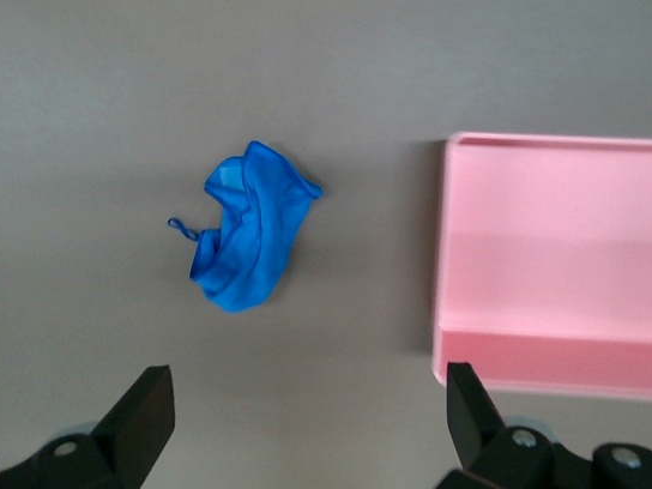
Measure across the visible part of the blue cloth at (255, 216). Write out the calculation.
Physical span ≈ 16.5 cm
Opposite edges: (197, 282), (296, 171)
Span in pixels = √((296 - 197)² + (282 - 171)²) = 149 px
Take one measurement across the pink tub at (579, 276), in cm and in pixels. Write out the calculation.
Physical span ≈ 25.5 cm
Opposite edges: (576, 391), (586, 138)
Span in pixels = √((586 - 576)² + (391 - 138)²) = 253 px
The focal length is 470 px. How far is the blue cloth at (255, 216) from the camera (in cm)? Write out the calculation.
Distance = focal length · physical span / span in pixels = 470 · 16.5 / 149 = 52.0 cm
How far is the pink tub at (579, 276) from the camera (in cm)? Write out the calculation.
Distance = focal length · physical span / span in pixels = 470 · 25.5 / 253 = 47.4 cm
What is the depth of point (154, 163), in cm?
53.4
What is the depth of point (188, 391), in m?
0.584
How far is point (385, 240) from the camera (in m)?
0.525
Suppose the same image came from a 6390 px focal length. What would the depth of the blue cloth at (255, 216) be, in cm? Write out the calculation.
Distance = focal length · physical span / span in pixels = 6390 · 16.5 / 149 = 707.6 cm
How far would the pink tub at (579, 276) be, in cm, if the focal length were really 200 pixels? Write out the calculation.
Distance = focal length · physical span / span in pixels = 200 · 25.5 / 253 = 20.2 cm
